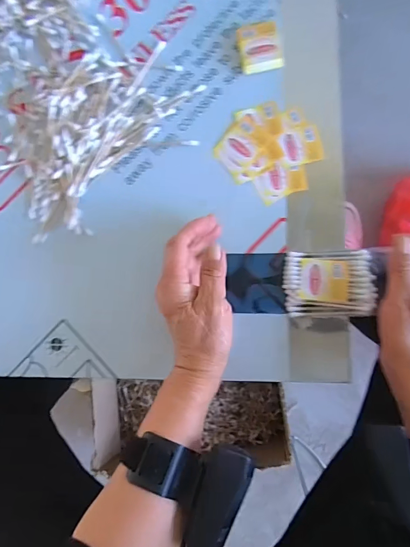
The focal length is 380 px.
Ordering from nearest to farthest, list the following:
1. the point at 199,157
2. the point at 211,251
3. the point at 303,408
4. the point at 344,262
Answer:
the point at 211,251 < the point at 344,262 < the point at 199,157 < the point at 303,408

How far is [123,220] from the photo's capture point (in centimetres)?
40.4

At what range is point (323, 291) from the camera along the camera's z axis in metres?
0.357

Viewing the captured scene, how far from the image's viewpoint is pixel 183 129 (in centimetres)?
39.9

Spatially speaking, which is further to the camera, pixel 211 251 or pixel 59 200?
pixel 59 200

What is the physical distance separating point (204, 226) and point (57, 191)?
6.72 inches

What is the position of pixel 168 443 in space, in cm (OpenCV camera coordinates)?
(-2.7, 12.5, 27.6)

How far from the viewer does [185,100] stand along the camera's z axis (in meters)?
0.401

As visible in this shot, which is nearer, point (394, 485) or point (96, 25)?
point (394, 485)

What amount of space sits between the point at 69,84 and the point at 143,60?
0.083 meters

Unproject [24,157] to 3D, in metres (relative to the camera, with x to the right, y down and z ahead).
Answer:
(-0.196, -0.126, 0.410)

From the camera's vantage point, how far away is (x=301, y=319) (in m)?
0.367

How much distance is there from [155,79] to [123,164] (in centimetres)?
9.8

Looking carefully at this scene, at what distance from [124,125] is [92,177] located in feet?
0.212

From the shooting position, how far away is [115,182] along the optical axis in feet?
1.318

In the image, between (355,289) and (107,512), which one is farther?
(355,289)

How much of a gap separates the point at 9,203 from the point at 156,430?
11.53 inches

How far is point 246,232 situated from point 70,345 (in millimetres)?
216

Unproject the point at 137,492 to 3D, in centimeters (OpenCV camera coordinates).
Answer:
(-4.7, 15.4, 26.5)

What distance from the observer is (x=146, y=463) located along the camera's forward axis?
0.890ft

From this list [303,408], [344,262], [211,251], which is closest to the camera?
[211,251]

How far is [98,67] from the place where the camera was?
0.405 metres

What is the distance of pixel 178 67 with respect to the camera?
40.6 cm
